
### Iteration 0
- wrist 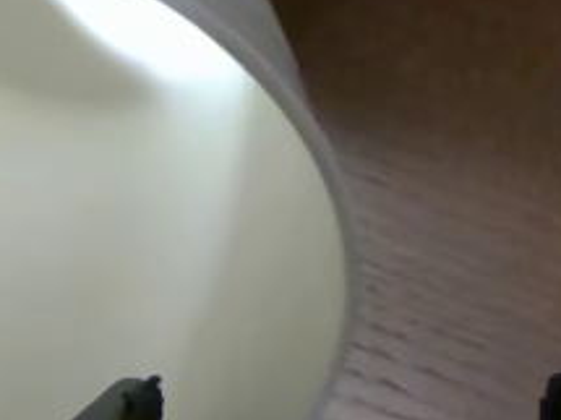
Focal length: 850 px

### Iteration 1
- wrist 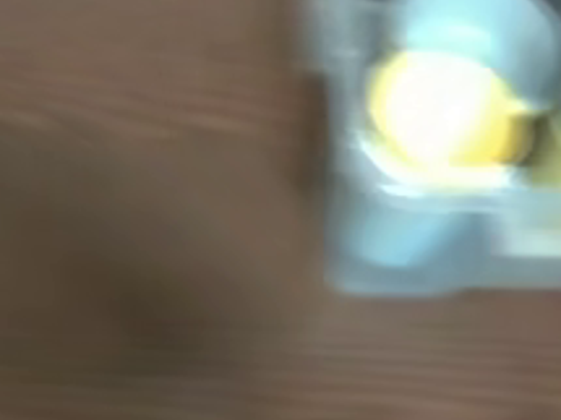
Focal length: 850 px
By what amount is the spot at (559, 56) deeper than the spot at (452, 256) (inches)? 2.9 in
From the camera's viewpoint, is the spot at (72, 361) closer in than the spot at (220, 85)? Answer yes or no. yes
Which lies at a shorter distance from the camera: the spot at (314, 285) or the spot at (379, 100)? the spot at (379, 100)
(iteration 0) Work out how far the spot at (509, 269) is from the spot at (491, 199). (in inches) 0.6 in
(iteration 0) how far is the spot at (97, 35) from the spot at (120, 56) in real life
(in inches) 0.2 in
